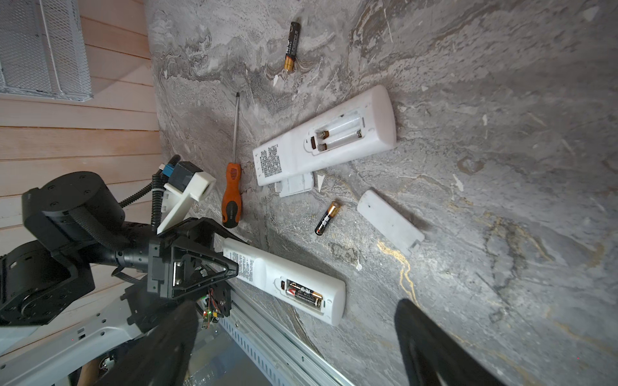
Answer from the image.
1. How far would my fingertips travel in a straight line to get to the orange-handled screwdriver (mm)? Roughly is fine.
About 270 mm.
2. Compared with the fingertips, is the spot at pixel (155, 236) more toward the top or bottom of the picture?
Top.
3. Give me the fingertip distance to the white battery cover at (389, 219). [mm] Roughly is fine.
About 131 mm.
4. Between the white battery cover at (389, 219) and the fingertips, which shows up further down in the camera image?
The fingertips.
